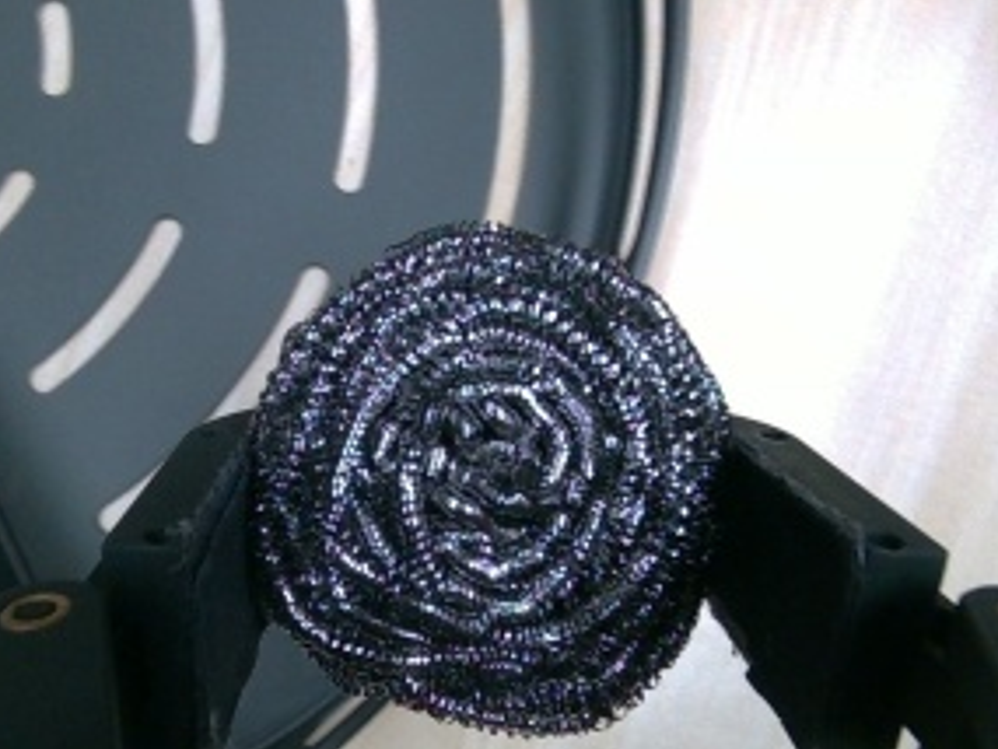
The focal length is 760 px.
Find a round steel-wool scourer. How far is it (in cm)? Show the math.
Pixel: (491, 428)
Edge pixels: (446, 719), (521, 231)
Span in the image = sqrt((521 - 446)^2 + (719 - 231)^2) = 494 px
Real span ≈ 5.6 cm
Distance = focal length * real span / span in the image = 760 * 5.6 / 494 = 8.6 cm
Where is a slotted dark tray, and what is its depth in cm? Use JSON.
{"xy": [5, 449], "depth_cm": 19.5}
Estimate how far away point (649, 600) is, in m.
0.085
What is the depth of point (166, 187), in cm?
19.8
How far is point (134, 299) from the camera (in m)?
0.197
